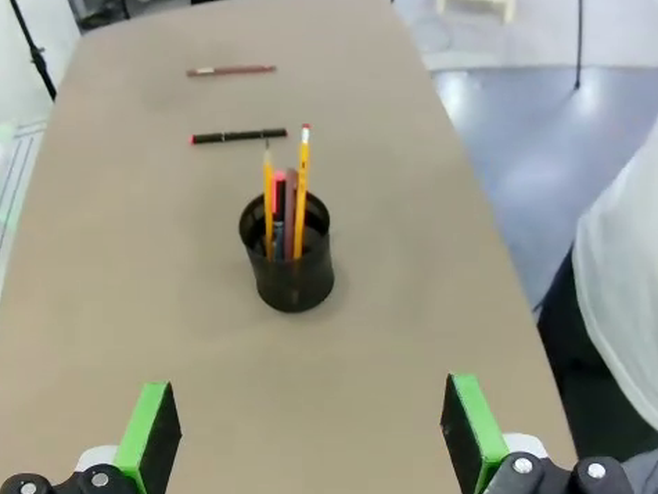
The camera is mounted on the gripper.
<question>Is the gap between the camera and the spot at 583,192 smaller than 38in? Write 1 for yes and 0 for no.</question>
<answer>0</answer>
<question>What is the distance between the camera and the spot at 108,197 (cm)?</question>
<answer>Estimated at 60.5cm.</answer>
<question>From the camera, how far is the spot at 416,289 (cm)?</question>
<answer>Around 51.4cm.</answer>
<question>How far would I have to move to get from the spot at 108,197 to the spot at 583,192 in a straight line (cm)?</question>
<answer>I get 173.7cm.</answer>
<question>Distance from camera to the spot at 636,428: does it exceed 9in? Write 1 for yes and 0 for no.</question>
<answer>1</answer>
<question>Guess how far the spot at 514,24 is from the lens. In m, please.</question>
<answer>Roughly 2.436m.</answer>
